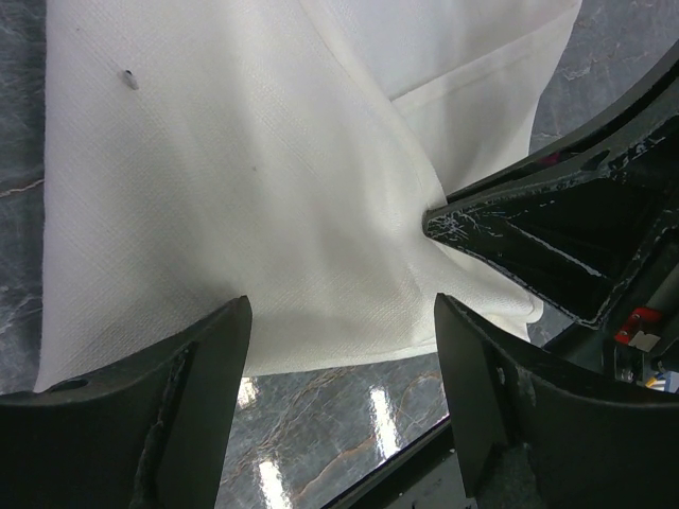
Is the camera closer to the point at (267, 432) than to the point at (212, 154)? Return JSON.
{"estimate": false}
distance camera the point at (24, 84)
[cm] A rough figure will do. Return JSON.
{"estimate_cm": 11}
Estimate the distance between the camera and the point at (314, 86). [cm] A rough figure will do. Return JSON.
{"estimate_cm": 16}
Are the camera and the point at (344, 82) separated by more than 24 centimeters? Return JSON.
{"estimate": false}
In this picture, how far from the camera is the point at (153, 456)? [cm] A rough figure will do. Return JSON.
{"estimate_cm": 8}
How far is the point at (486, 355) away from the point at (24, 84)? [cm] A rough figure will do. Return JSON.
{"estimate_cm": 14}
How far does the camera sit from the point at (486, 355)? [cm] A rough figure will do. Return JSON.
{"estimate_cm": 10}
